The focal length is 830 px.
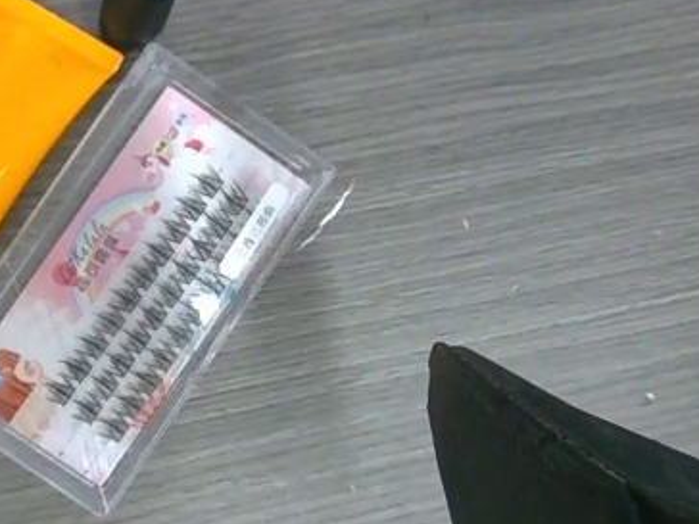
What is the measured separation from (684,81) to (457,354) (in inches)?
6.86

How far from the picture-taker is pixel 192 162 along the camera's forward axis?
237 millimetres

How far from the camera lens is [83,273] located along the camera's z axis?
0.752 ft

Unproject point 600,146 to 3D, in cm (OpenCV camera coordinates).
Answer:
(7.4, -3.5, 26.7)

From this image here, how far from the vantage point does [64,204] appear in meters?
0.23

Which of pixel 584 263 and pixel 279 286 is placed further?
pixel 584 263

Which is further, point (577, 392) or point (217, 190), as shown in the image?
point (577, 392)

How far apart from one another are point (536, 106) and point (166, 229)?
0.387ft

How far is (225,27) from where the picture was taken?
240 millimetres

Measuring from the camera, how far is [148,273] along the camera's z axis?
23.3cm

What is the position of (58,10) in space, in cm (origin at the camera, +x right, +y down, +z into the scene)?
(-8.4, -7.3, 22.8)

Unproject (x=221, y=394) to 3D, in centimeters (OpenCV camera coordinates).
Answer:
(-3.8, 3.9, 23.9)

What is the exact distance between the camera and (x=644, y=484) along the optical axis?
86 mm

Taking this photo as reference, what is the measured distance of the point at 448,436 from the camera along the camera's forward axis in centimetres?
14.1

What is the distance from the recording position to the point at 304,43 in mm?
246

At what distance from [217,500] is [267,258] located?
0.236 ft

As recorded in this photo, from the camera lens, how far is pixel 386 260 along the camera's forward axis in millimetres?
251

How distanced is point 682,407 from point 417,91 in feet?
0.41

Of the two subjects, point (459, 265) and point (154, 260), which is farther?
point (459, 265)

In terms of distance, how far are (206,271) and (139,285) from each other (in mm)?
20

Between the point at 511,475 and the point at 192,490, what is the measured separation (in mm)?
146
